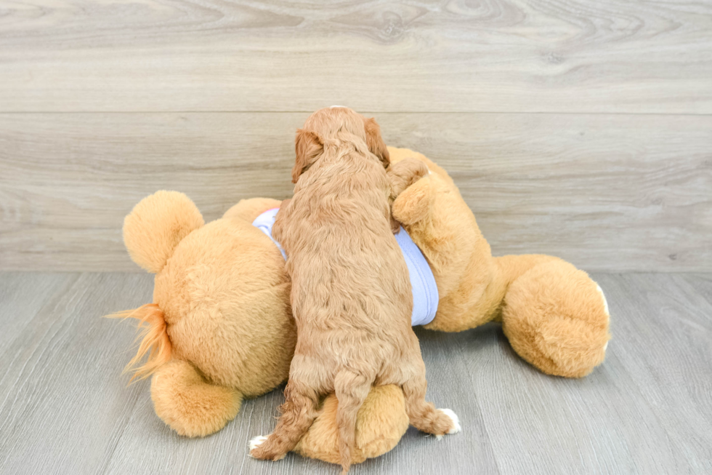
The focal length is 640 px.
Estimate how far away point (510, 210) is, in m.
0.826
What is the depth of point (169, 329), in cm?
61.4
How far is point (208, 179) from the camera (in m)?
0.805
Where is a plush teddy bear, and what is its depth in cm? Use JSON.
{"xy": [256, 326], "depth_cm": 60.5}
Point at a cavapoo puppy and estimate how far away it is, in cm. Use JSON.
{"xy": [346, 284], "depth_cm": 55.6}
